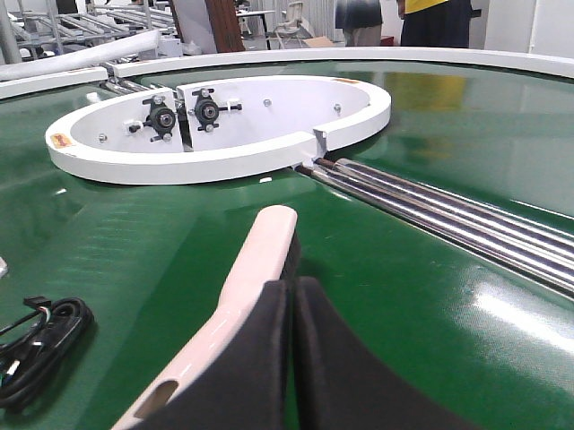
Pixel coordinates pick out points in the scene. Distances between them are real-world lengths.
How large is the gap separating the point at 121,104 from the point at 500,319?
0.859 metres

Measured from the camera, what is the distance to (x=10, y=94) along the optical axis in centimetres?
124.1

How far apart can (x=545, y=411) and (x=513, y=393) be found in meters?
0.019

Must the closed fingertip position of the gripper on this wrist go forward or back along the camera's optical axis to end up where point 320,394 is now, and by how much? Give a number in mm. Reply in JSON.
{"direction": "back", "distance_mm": 50}

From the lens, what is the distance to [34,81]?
1283 mm

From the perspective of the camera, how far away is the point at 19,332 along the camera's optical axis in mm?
368

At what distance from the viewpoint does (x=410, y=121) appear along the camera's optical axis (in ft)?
2.741

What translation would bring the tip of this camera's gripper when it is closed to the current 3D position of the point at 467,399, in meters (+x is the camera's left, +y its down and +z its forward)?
(-0.110, 0.093, 0.159)

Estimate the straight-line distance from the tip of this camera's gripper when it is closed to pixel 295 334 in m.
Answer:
0.014

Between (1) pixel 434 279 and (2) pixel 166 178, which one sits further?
(2) pixel 166 178

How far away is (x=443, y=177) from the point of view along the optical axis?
23.29 inches

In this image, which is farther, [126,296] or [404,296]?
[126,296]

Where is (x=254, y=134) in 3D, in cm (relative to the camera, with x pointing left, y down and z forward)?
(9.0, -17.0, 112.4)

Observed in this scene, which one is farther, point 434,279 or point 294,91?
point 294,91

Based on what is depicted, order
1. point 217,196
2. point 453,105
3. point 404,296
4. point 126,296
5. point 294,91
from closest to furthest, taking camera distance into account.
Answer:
point 404,296, point 126,296, point 217,196, point 453,105, point 294,91

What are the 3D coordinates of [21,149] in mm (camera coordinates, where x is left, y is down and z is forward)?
(484, -96, 808)

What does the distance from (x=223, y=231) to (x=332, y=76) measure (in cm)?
91.9

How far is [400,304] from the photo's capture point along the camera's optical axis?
0.364 m

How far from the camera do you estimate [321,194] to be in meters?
0.564

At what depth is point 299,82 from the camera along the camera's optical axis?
1072 millimetres

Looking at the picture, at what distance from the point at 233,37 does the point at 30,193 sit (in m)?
1.468

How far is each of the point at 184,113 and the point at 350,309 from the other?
2.698ft

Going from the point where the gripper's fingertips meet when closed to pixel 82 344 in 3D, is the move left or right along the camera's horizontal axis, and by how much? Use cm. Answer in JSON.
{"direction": "left", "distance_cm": 16.2}

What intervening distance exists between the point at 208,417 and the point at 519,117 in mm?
877

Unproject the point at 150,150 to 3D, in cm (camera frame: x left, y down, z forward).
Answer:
(32.1, -12.0, 102.6)

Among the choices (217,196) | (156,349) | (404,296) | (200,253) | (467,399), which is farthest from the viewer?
(217,196)

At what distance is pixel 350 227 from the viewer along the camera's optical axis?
1.588ft
